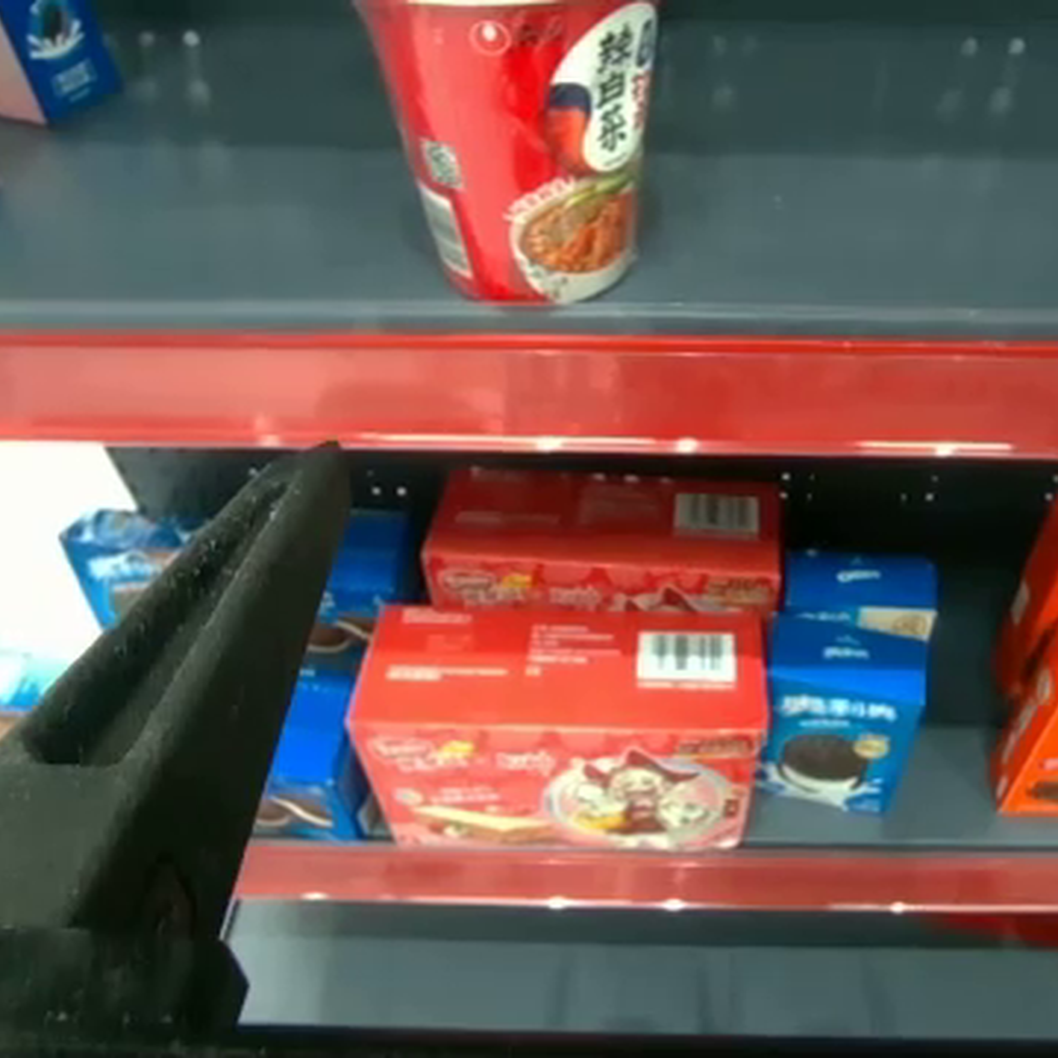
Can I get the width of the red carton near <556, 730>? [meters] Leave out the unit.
0.143
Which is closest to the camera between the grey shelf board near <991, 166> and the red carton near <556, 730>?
grey shelf board
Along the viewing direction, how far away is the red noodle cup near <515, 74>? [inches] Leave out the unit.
10.9
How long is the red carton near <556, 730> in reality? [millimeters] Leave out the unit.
222
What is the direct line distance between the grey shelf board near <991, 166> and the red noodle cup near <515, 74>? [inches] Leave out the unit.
9.0
